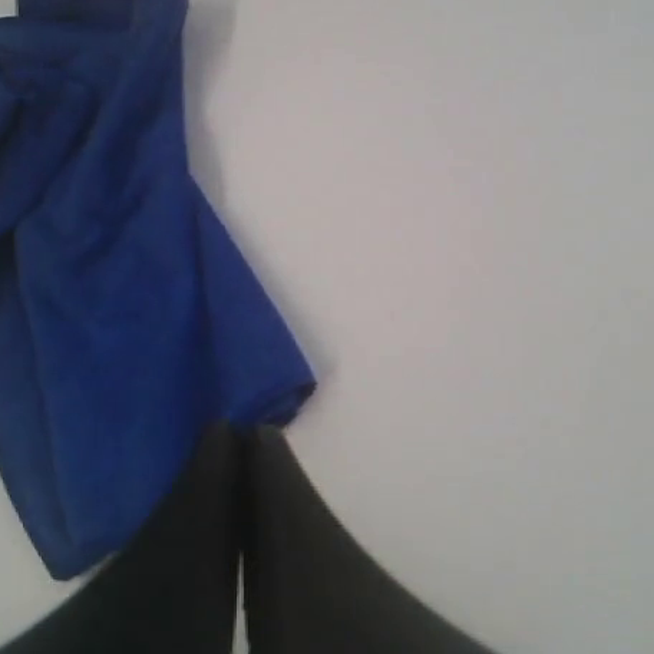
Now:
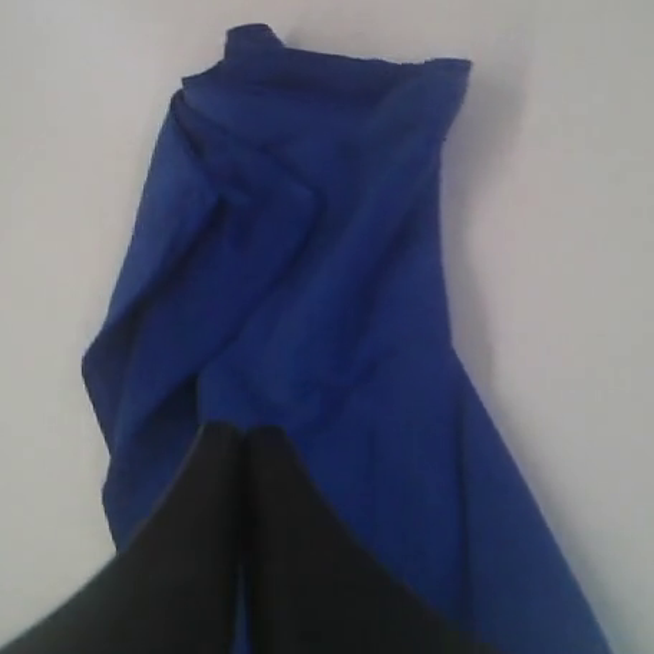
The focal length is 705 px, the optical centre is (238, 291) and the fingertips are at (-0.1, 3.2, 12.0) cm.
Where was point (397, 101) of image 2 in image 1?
[140, 15]
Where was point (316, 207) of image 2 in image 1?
[90, 97]
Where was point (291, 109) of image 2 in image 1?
[70, 34]
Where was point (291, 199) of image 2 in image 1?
[71, 94]
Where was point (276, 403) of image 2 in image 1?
[66, 236]
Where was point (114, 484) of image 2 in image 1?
out of view
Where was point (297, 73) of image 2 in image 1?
[72, 9]
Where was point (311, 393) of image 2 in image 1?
[97, 227]
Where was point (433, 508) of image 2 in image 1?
[184, 287]
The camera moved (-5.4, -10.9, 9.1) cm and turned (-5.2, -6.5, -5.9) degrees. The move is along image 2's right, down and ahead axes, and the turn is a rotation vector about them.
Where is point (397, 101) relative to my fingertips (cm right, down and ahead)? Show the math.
Same point in image 1: (140, 15)
Lens distortion: small
Without the rotation = (140, 15) rotated by (5.2, 6.5, 5.9) degrees = (251, -64)
Disparity in y = -64 - 101 = -165 px
Pixels from centre = -64 - 291 = -355 px
Depth = (focal length * move down - pixels from centre * move ahead) / disparity = (705 * (-10.9) - (-355) * 9.1) / (-165) = (-7684.5 - (-3230.5)) / (-165) = -4454 / (-165) = 27.0 cm
Right of the camera = (x - centre x) * depth / focal length = (397 - 238) * 27.0 / 705 = 6.1 cm
Down from the camera = (y - centre y) * depth / focal length = (101 - 291) * 27.0 / 705 = -7.3 cm
From the fingertips = (right, down, depth) - fingertips = (6.1, -7.3, 27.0) - (-0.1, 3.2, 12.0) = (6.2, -10.5, 15.0) cm
Would closing now pinch that exact spot? no
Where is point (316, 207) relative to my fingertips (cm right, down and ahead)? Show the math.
Same point in image 1: (90, 97)
Lens distortion: small
Without the rotation = (90, 97) rotated by (5.2, 6.5, 5.9) degrees = (193, 19)
Disparity in y = 19 - 207 = -188 px
Pixels from centre = 19 - 291 = -272 px
Depth = (focal length * move down - pixels from centre * move ahead) / disparity = (705 * (-10.9) - (-272) * 9.1) / (-188) = (-7684.5 - (-2475.2)) / (-188) = -5209.3 / (-188) = 27.7 cm
Right of the camera = (x - centre x) * depth / focal length = (316 - 238) * 27.7 / 705 = 3.1 cm
Down from the camera = (y - centre y) * depth / focal length = (207 - 291) * 27.7 / 705 = -3.3 cm
From the fingertips = (right, down, depth) - fingertips = (3.1, -3.3, 27.7) - (-0.1, 3.2, 12.0) = (3.2, -6.5, 15.7) cm
Would closing now pinch that exact spot? no
